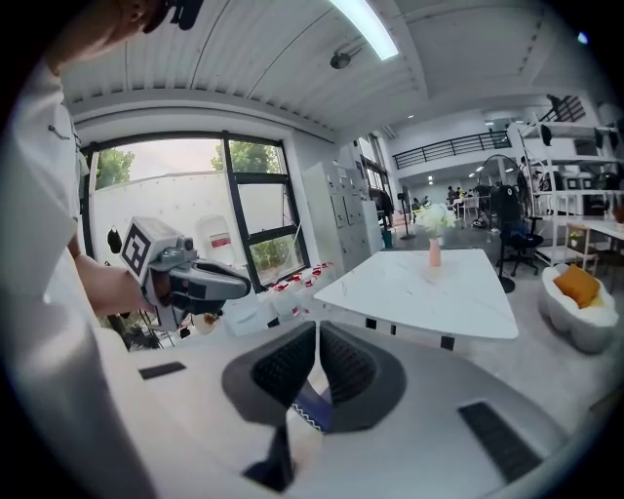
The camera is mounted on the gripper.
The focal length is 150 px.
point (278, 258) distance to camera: 2.180 metres
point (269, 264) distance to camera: 2.067 metres
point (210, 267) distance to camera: 0.207 metres
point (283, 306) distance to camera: 1.480 metres
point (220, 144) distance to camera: 1.490 metres
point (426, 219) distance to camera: 0.508 metres
